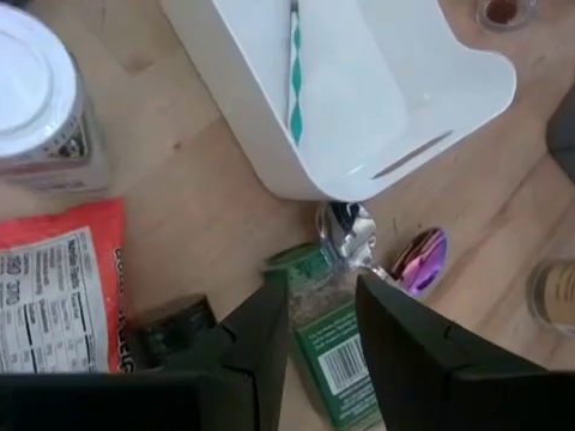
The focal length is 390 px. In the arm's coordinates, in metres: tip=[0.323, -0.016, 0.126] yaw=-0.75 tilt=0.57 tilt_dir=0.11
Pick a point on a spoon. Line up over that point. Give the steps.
Spoon: pixel (345, 222)
Where the gripper would land: (217, 266)
Gap right in the image ≈ 0.069 m
Gap up in the image ≈ 0.026 m
Image right, in the arm's axes = (cos(yaw), sin(yaw)) = (cos(-0.75), sin(-0.75)) = (0.732, -0.682)
Image up, in the arm's axes = (-sin(yaw), cos(yaw)) = (0.682, 0.732)
Move = gap right * image right + gap up * image up = 0.069 * (0.732, -0.682) + 0.026 * (0.682, 0.732) = (0.068, -0.028) m
New position = tip + move = (0.323, -0.016) + (0.068, -0.028) = (0.391, -0.044) m
Length of the move = sqrt(0.068^2 + (-0.028)^2) = 0.074 m
Already lined up (within 0.02 m)? 0.074 >= 0.02, so no
